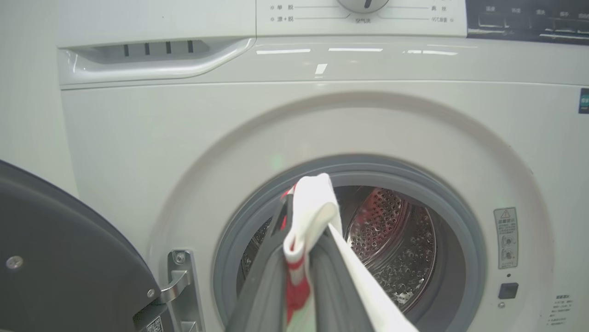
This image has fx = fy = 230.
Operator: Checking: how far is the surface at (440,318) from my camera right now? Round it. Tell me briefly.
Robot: That's 11 in.
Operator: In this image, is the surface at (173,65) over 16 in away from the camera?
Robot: Nope
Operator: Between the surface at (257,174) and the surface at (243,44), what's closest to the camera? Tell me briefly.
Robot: The surface at (243,44) is nearer the lens.
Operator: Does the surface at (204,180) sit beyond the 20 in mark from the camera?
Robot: Nope
